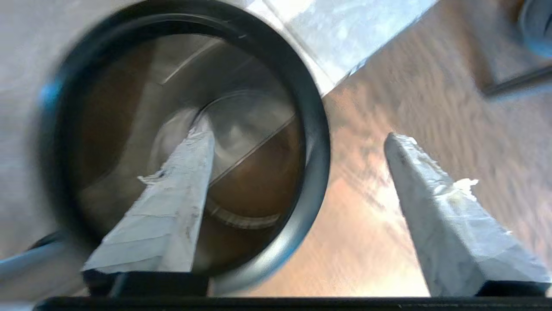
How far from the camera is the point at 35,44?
541 mm

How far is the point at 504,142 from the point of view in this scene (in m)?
0.454

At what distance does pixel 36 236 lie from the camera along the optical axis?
0.513 meters

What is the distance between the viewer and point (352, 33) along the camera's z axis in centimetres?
50.2

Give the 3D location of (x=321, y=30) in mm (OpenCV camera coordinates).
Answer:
(82, -234, 510)

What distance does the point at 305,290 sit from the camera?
48.9 cm

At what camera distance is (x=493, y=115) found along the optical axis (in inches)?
18.08

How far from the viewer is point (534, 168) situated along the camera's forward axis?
0.448 m

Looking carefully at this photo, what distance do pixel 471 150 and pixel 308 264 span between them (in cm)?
33.6

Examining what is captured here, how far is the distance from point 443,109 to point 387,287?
1.065 feet

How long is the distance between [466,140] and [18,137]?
819 millimetres

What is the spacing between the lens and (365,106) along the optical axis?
0.504 m

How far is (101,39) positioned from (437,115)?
0.491 meters

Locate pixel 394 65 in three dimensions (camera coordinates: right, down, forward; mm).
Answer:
(210, -164, 493)

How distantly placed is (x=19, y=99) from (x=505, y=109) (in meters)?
0.885

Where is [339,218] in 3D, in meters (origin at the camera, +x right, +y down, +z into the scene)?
(0.110, 0.108, 0.493)

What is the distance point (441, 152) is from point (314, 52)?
280 mm

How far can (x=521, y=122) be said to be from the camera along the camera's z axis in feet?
1.488
